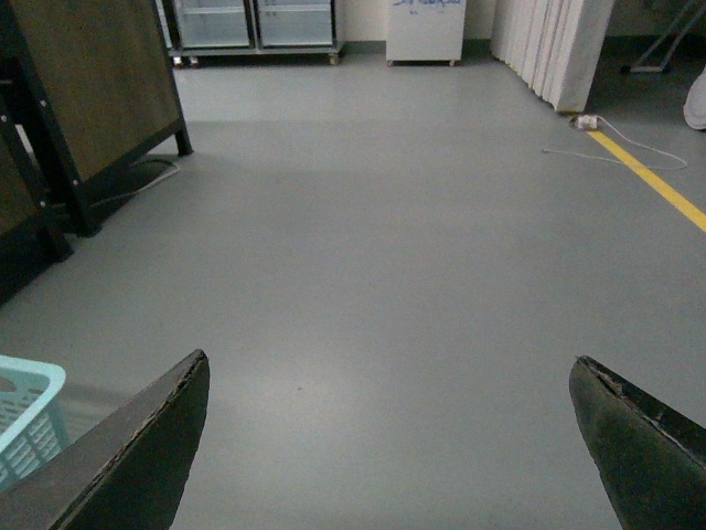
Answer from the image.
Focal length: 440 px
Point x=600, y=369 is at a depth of 9.0 cm.
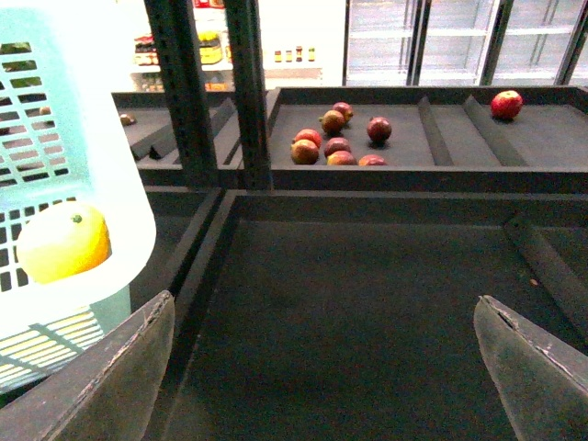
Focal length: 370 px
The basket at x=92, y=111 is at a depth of 25.9 cm.
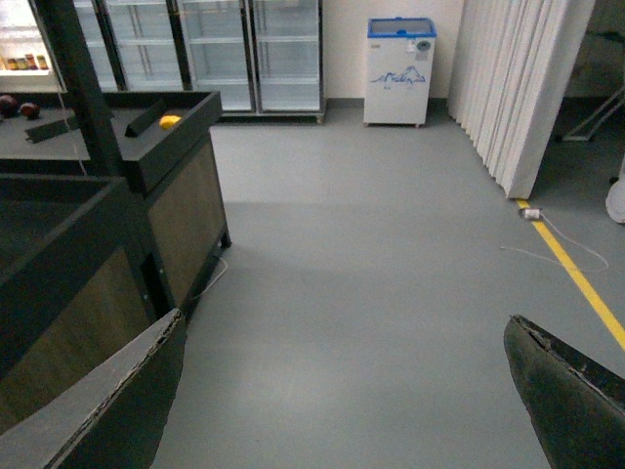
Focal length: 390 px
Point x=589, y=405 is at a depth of 7.3 cm.
